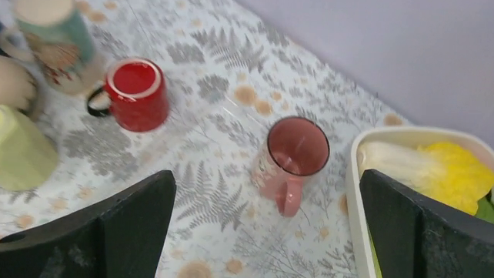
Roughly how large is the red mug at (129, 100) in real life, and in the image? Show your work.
Real size ≈ 10.8 cm
Edge pixels: (120, 125), (146, 60)
Size in pixels = √((146 − 120)² + (125 − 60)²) = 70 px
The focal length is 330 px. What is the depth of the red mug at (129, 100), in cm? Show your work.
Depth = focal length × real size ÷ size in pixels = 330 × 10.8 ÷ 70 = 50.9 cm
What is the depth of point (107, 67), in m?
0.573
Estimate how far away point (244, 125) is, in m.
0.575
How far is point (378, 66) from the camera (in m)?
0.622
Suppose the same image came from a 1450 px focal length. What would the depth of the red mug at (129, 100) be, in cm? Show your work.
Depth = focal length × real size ÷ size in pixels = 1450 × 10.8 ÷ 70 = 223.7 cm
